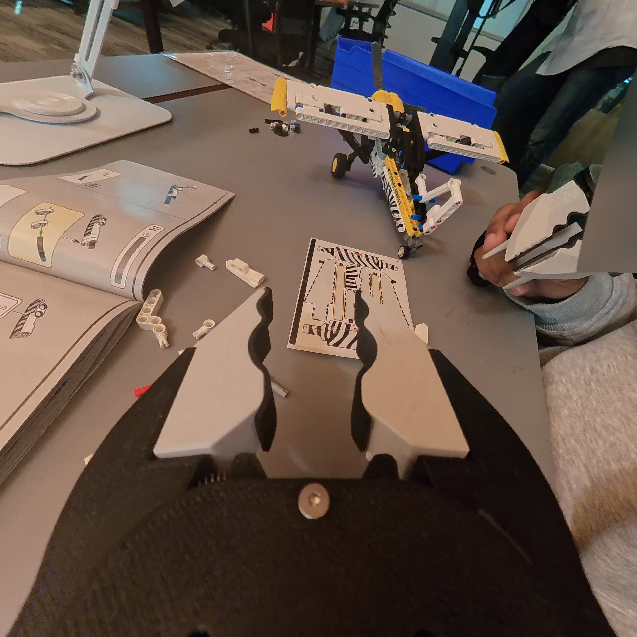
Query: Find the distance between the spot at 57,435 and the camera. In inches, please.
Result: 5 in
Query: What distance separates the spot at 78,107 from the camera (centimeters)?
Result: 31 cm
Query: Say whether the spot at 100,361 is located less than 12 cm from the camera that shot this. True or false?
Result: False
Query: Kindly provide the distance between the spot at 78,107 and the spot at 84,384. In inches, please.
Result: 14 in
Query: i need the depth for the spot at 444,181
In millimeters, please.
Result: 464 mm
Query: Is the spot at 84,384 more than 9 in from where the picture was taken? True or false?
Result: False
